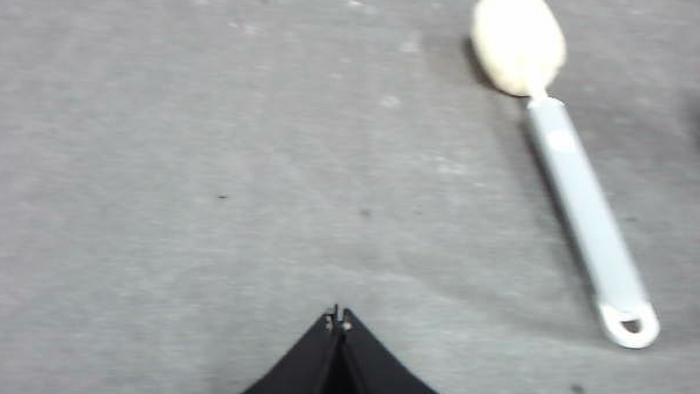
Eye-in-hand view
- jaw tip to the handle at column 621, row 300 distance: 157mm.
